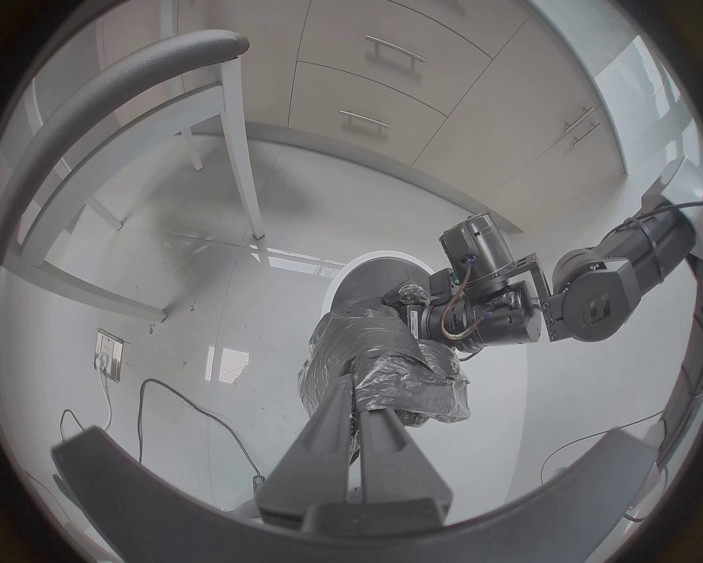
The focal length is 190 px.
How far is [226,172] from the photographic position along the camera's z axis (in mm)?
507

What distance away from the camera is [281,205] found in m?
0.532

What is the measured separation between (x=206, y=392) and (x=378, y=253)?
48.4 centimetres

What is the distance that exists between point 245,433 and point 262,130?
935mm

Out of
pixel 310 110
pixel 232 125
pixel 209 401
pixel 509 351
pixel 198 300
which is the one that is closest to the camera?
pixel 232 125

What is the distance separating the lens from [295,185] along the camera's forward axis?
0.570 meters

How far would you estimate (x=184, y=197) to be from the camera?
0.440 meters

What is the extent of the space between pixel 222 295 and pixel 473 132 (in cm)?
86.5

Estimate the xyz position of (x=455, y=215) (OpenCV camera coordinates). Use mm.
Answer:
(487, -310, 786)

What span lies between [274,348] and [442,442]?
59.8cm

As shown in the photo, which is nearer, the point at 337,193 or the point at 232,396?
the point at 232,396

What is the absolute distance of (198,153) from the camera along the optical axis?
49.4 centimetres

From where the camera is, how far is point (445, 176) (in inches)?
24.60

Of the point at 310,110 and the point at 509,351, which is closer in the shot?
the point at 310,110

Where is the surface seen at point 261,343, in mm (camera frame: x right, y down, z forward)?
(-210, 146, 409)

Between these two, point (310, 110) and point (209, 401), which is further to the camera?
point (310, 110)

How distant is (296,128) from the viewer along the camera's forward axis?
504 mm

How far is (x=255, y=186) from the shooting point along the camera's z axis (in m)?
0.526

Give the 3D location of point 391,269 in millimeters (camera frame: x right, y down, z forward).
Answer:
(69, -20, 320)

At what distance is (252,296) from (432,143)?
715 mm

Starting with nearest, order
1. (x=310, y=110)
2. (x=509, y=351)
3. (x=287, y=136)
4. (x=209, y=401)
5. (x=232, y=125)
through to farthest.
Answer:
(x=232, y=125) → (x=209, y=401) → (x=310, y=110) → (x=287, y=136) → (x=509, y=351)

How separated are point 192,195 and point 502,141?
3.317 feet

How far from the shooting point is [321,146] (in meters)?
0.615
